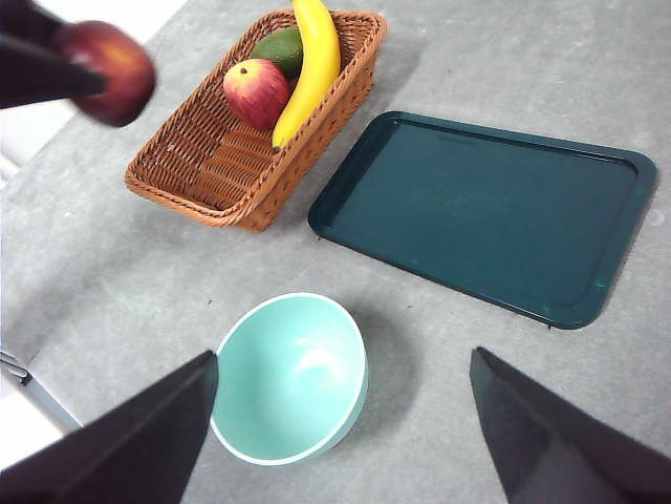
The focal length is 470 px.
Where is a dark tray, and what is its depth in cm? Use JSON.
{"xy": [520, 221], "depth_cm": 38.6}
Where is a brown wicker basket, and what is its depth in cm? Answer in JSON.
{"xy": [208, 167], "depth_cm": 56.0}
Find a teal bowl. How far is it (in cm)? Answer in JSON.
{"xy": [291, 389], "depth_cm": 37.9}
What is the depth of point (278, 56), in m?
0.540
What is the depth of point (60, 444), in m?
0.079
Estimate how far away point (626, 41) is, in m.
0.453
